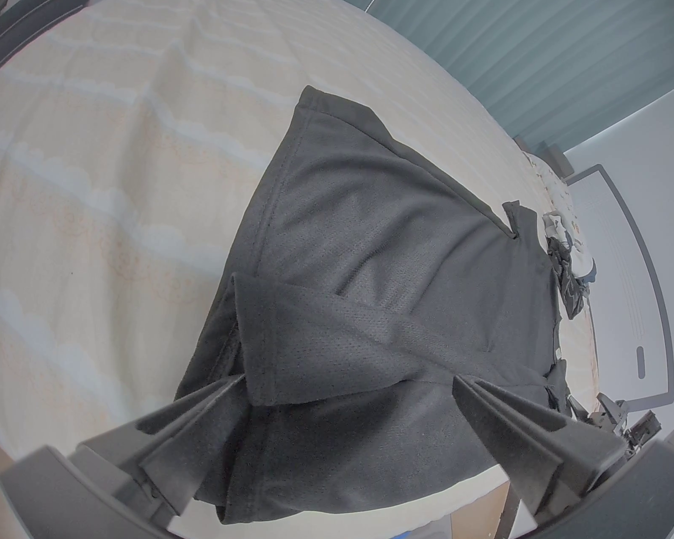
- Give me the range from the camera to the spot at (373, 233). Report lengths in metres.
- Roughly 0.150 metres
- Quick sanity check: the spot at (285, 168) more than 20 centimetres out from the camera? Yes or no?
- No
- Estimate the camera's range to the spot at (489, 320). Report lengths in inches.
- Roughly 7.6 inches
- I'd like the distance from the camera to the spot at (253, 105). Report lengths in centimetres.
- Roughly 14.7 centimetres
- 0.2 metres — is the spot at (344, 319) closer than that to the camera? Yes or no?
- Yes
